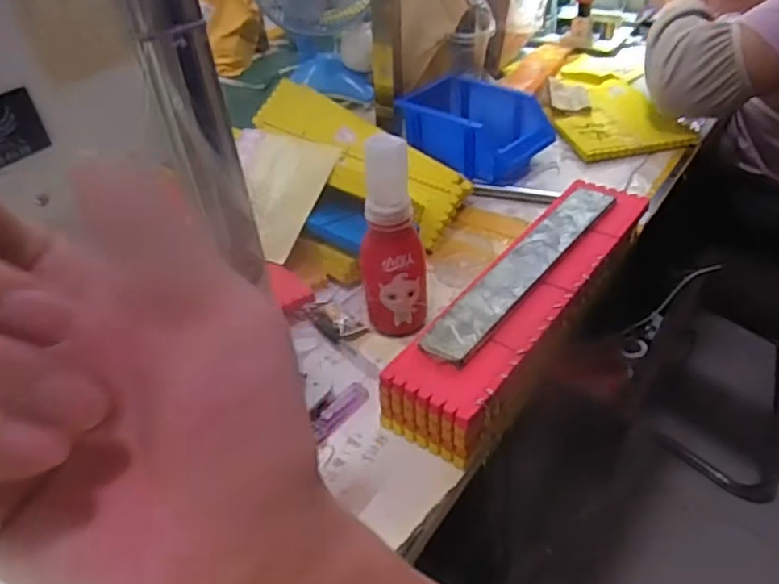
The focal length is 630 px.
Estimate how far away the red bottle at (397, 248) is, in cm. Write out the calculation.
Opposite edges: (382, 133), (398, 337)
Physical span ≈ 18.3 cm
Apparent span = √((398 - 382)² + (337 - 133)²) = 205 px
Distance = focal length × physical span / apparent span = 630 × 18.3 / 205 = 56.2 cm
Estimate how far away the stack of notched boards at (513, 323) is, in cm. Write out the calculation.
Opposite edges: (626, 193), (408, 440)
Physical span ≈ 29.5 cm
Apparent span = √((626 - 408)² + (440 - 193)²) = 329 px
Distance = focal length × physical span / apparent span = 630 × 29.5 / 329 = 56.5 cm
